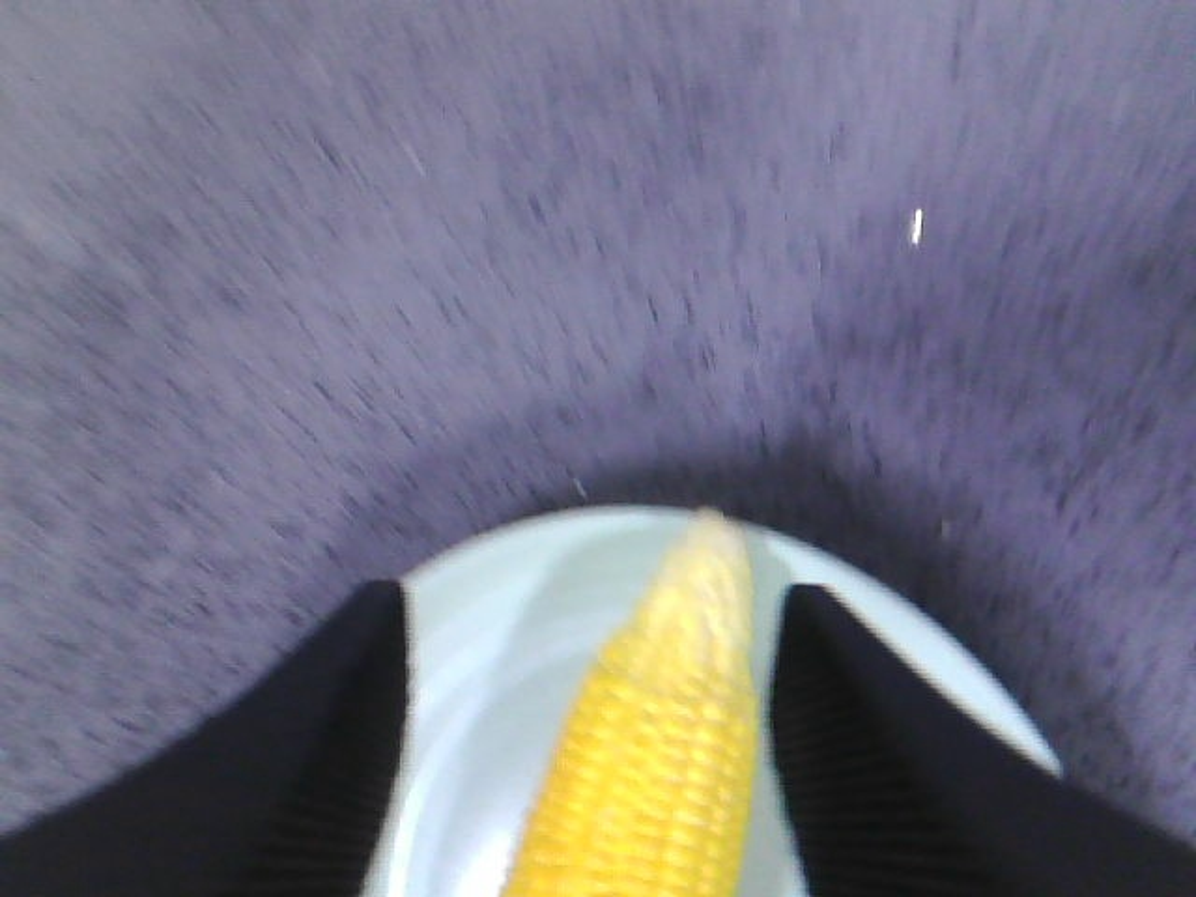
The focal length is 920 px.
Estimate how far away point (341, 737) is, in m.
0.089
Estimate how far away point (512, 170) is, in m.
0.267
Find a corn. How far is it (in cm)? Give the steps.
Location: (645, 798)
Edge pixels: (580, 693), (753, 754)
Span in the image = sqrt((753 - 580)**2 + (754 - 693)**2) = 183 px
True span ~ 3.5 cm
Depth = focal length * true span / span in the image = 920 * 3.5 / 183 = 17.6 cm
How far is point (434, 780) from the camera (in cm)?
23.1
